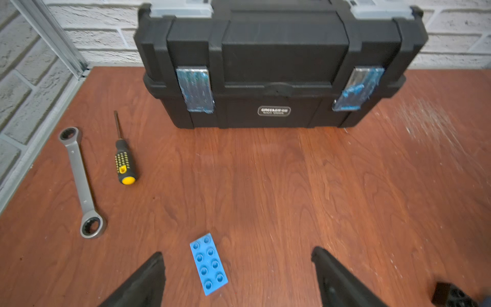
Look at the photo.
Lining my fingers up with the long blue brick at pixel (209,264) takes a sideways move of 4.5 centimetres to the left.
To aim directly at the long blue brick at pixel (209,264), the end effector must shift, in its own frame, down.
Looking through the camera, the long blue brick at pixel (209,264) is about 22.9 centimetres away.
